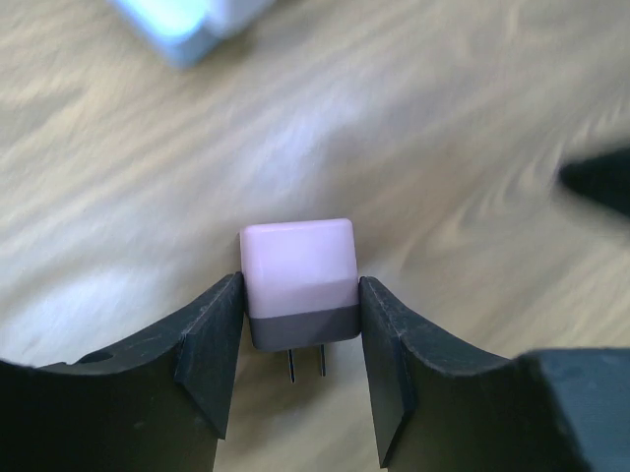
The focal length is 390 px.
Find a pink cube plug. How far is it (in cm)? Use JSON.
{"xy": [296, 261], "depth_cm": 13.5}
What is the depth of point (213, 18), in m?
0.13
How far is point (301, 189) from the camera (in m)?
0.16
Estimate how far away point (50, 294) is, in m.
0.14
